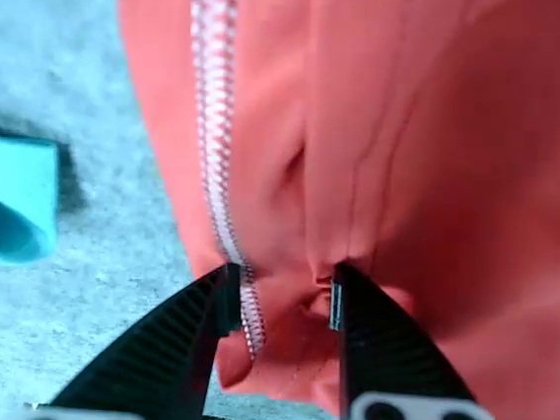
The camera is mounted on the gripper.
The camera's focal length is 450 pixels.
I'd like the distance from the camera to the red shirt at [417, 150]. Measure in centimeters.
Around 9 cm

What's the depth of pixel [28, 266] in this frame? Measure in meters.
Around 0.14 m

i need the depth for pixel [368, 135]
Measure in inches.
Around 3 in

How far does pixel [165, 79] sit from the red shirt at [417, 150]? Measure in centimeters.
Around 5 cm

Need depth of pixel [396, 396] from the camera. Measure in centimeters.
Around 8 cm

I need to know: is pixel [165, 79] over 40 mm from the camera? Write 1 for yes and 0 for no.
1

